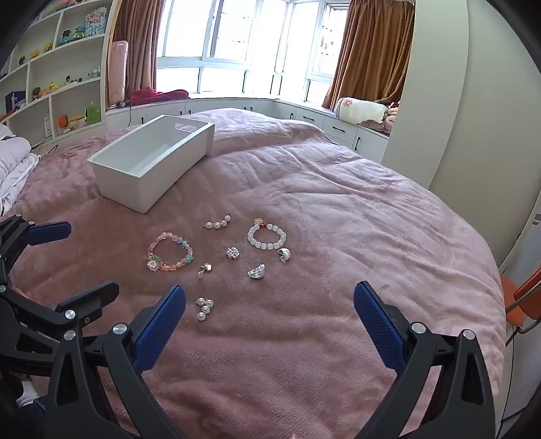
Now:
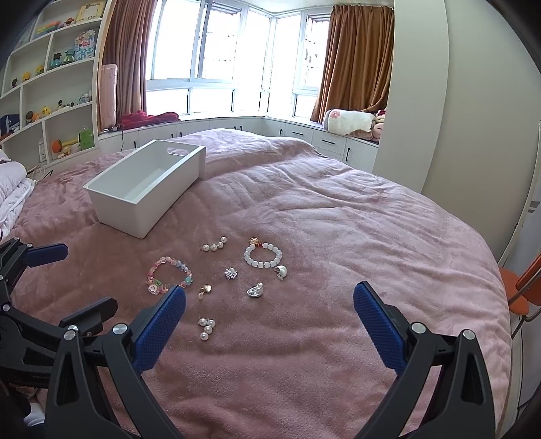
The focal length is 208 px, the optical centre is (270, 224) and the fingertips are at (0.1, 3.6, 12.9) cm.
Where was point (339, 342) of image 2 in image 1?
[338, 332]
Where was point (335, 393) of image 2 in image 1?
[330, 385]
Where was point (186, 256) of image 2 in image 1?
[188, 233]
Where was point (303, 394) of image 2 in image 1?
[298, 383]
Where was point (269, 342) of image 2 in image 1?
[267, 326]
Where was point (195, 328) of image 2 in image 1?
[192, 307]
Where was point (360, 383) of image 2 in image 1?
[357, 376]
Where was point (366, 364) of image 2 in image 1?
[363, 357]
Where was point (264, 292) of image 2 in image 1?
[266, 274]
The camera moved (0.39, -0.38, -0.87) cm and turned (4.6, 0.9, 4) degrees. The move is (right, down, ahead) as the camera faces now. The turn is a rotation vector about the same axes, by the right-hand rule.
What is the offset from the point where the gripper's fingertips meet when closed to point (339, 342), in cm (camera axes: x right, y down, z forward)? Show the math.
Match in image 1: (338, 332)
Lens distortion: too large to triangulate
Depth ≈ 23.2 cm
Right of the camera ≈ 9.1 cm
Down from the camera ≈ 15.6 cm
Offset = (right, down, depth) - fingertips = (9.1, 15.6, 23.2) - (0.1, 3.6, 12.9) = (9.0, 12.0, 10.3) cm
Between the fingers? no
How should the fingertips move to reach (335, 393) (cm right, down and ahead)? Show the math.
Match in image 1: (330, 385)
Lens distortion: too large to triangulate
Depth ≈ 17.2 cm
Right of the camera ≈ 7.5 cm
Down from the camera ≈ 19.6 cm
Offset = (right, down, depth) - fingertips = (7.5, 19.6, 17.2) - (0.1, 3.6, 12.9) = (7.4, 16.0, 4.3) cm
Between the fingers? no
